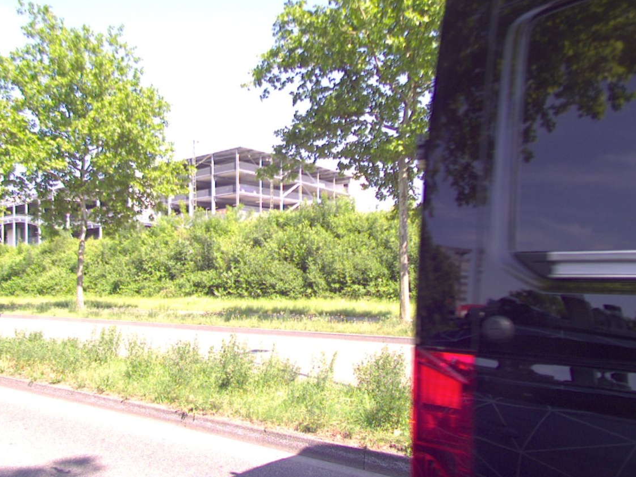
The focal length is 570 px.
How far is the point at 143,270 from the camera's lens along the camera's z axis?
1528 inches

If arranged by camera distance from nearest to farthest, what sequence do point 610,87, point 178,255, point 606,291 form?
point 610,87 < point 606,291 < point 178,255

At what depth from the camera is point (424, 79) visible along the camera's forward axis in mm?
1652

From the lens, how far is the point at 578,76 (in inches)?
51.4

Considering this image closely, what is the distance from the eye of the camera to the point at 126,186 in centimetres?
2301

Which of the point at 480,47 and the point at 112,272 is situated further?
the point at 112,272

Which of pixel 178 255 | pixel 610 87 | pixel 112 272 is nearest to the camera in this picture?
pixel 610 87

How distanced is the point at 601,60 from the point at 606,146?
21 cm

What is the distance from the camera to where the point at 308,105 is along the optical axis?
192cm

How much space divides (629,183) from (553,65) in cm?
32

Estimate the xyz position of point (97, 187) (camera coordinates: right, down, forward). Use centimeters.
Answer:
(-926, -209, 2286)

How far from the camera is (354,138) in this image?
1773 mm

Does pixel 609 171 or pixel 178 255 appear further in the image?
pixel 178 255

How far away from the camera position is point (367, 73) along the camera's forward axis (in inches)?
70.4

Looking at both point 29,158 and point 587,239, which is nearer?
point 587,239

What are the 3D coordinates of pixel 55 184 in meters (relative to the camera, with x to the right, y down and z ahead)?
(-12.25, -2.46, 25.22)

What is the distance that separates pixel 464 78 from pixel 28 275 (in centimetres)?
5222

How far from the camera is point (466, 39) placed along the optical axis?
1.63m

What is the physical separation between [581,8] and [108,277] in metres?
41.9

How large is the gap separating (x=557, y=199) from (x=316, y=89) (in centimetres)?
82

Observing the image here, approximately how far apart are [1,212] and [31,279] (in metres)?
12.9

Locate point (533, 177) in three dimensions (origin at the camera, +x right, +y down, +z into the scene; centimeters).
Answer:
(52, -14, 148)

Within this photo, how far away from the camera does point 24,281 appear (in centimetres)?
4609
